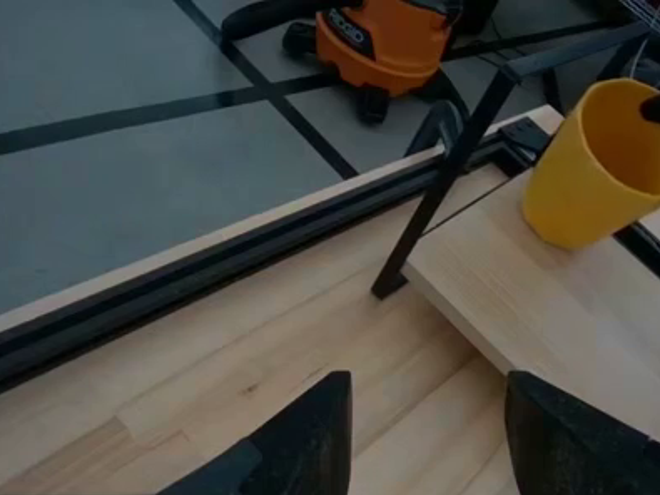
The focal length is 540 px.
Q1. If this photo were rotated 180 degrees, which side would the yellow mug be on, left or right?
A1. left

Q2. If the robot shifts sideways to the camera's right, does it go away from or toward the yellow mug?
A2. toward

